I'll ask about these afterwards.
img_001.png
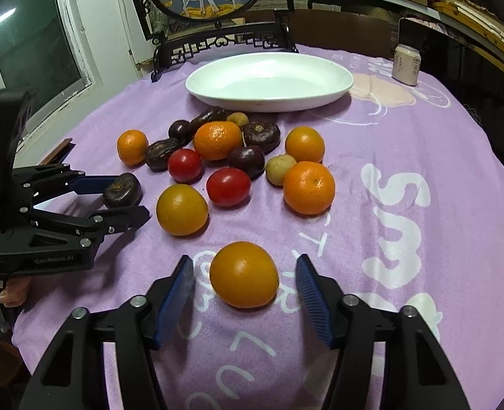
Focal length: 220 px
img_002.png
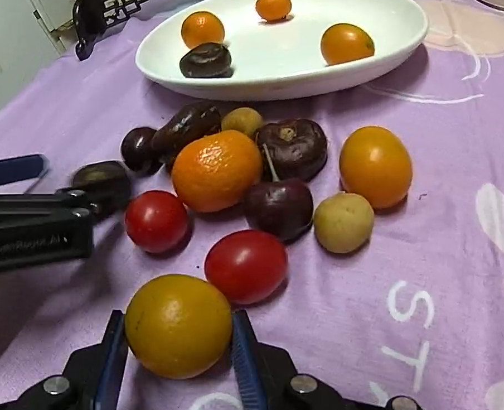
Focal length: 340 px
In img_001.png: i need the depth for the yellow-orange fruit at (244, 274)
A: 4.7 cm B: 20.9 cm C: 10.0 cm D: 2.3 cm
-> C
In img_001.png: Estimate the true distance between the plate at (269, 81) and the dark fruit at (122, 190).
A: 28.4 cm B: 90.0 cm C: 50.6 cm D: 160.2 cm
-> A
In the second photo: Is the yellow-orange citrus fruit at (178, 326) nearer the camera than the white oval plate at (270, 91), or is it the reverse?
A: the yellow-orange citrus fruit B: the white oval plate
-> A
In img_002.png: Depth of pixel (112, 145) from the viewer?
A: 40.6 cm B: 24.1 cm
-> B
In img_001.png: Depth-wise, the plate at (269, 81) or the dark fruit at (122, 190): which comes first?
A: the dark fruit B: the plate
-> A
